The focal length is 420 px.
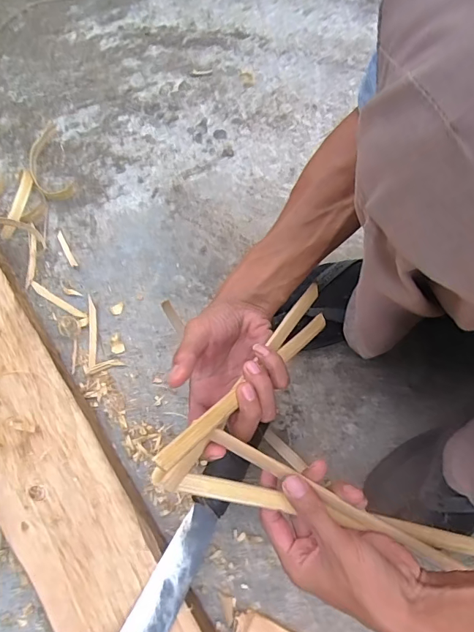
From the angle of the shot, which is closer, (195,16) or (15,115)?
(15,115)

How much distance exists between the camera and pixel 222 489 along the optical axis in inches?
13.14

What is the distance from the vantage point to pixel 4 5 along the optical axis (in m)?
0.751

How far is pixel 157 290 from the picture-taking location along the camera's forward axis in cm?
56.5

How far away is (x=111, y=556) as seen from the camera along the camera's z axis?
413 millimetres

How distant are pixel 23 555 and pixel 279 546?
257 mm

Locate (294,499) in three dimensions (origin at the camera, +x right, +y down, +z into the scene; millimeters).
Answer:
(45, 144, 330)

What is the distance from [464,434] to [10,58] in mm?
871

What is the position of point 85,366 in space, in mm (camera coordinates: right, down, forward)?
(-189, 63, 523)

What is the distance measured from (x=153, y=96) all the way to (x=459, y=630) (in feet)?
2.490

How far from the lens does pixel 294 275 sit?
407 mm

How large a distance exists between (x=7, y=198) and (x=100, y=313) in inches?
9.08

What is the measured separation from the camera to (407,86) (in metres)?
0.138

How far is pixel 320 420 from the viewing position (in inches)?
20.12

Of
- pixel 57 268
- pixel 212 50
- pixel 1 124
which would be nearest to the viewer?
pixel 57 268

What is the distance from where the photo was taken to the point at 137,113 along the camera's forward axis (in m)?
0.675

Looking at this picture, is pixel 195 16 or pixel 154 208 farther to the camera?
pixel 195 16

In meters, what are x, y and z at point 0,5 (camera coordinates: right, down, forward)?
(-0.424, -0.557, 0.751)

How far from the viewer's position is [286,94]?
0.698 metres

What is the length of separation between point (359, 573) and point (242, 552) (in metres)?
0.195

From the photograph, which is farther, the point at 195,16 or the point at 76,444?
the point at 195,16

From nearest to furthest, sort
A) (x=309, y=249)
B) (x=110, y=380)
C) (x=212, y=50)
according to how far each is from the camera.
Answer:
(x=309, y=249) → (x=110, y=380) → (x=212, y=50)

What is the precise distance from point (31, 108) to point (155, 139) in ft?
0.677
